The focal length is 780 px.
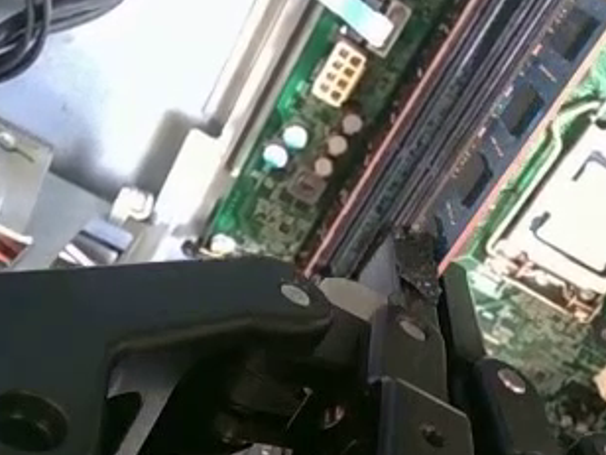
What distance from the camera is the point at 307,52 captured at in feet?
0.878

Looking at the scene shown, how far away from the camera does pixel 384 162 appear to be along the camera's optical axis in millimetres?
265

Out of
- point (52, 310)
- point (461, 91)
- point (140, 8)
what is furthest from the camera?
point (140, 8)

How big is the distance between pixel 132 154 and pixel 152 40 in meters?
0.043

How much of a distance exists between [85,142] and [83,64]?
0.094 feet

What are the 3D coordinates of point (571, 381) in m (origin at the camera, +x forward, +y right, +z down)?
(0.307, 0.111, 0.063)

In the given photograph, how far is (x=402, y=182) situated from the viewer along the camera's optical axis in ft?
0.897

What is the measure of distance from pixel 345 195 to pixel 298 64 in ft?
0.152

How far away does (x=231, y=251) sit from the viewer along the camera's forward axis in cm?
29.8

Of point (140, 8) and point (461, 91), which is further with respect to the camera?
point (140, 8)

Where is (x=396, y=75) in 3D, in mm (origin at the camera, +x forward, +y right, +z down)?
(262, 31, -49)

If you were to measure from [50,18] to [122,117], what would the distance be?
0.046 meters

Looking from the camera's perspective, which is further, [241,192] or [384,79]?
[241,192]

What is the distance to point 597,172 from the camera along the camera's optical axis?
0.268 meters

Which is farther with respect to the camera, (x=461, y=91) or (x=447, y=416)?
(x=461, y=91)

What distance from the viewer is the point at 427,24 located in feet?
0.840

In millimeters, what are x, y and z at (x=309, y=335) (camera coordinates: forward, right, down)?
(110, 1, 15)

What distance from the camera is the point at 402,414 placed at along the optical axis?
9.2 centimetres

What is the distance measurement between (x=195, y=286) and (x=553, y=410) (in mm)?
252

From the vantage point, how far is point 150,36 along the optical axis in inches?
11.30

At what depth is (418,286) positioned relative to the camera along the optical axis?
0.144 metres

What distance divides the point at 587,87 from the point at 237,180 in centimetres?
12.6

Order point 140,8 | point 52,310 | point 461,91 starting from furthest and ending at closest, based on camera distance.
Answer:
point 140,8 > point 461,91 > point 52,310
